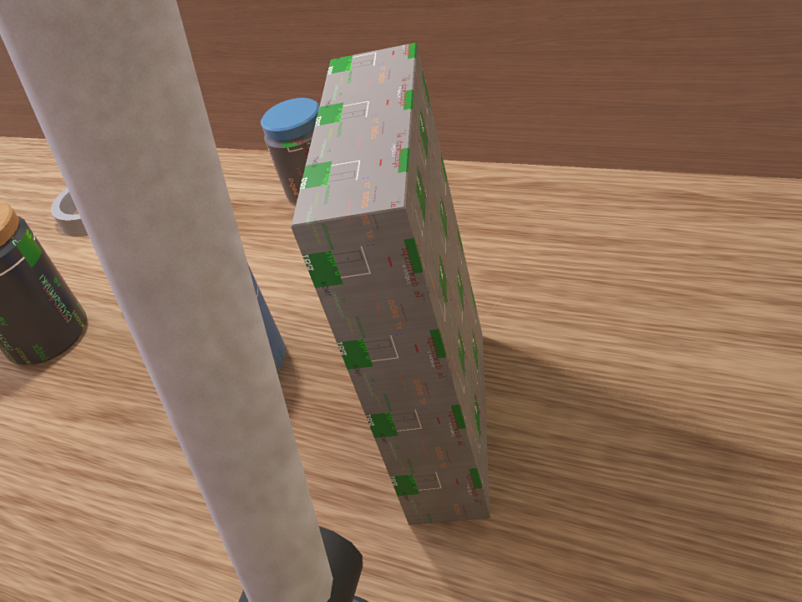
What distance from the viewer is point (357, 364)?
0.447 metres

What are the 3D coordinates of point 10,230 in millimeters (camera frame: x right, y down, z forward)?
(-342, -62, 710)

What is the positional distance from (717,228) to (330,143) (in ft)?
1.351

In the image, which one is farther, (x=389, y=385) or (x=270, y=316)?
(x=270, y=316)

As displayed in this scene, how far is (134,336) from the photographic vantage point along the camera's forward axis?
266 mm

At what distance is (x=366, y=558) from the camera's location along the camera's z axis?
54.2 centimetres

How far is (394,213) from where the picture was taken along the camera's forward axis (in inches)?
14.84

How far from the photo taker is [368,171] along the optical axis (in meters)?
0.404

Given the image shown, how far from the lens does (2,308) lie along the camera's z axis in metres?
0.725

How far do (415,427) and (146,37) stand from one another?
12.85 inches

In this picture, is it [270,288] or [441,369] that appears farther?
[270,288]

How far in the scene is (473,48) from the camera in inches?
95.76

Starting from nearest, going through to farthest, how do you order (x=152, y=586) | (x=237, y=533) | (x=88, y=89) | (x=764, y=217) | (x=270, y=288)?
(x=88, y=89) → (x=237, y=533) → (x=152, y=586) → (x=764, y=217) → (x=270, y=288)

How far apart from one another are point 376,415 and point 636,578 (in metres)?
0.186

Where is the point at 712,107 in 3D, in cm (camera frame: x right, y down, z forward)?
(73.6, -45.7, 191.8)

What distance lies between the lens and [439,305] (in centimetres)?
44.0

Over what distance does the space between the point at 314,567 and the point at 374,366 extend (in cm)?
11.5
